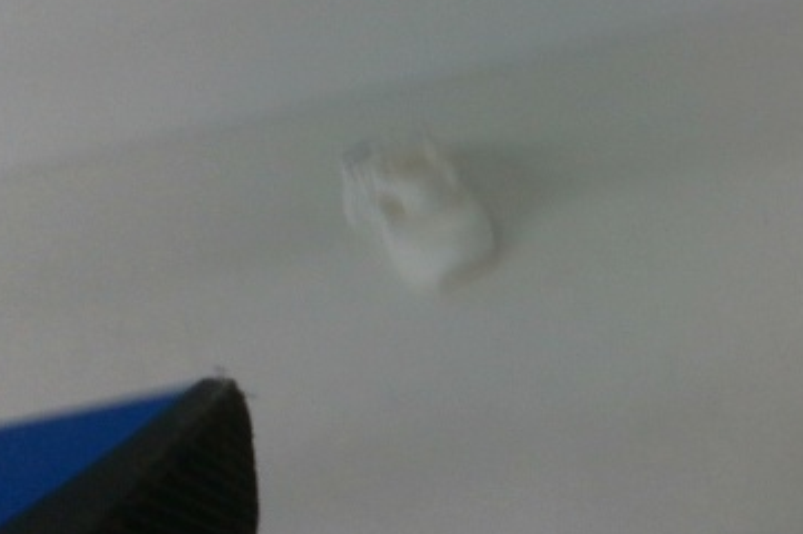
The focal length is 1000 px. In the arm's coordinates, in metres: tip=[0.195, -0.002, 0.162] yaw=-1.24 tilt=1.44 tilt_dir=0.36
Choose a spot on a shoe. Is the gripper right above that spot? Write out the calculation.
Shoe: at (421, 210)
Going straight down, the gripper lands: below the image
Gap right in the image ≈ -0.077 m
Gap up in the image ≈ 0.309 m
Image right, in the arm's axes = (cos(yaw), sin(yaw)) = (cos(-1.24), sin(-1.24)) = (0.325, -0.946)
Image up, in the arm's axes = (-sin(yaw), cos(yaw)) = (0.946, 0.325)
Move = gap right · image right + gap up · image up = -0.077 · (0.325, -0.946) + 0.309 · (0.946, 0.325) = (0.267, 0.173) m
Target = tip + move = (0.195, -0.002) + (0.267, 0.173) = (0.462, 0.171) m
Distance to move = √(0.267² + 0.173²) = 0.318 m
Lined up (within 0.02 m)? 0.318 ≥ 0.02, so no
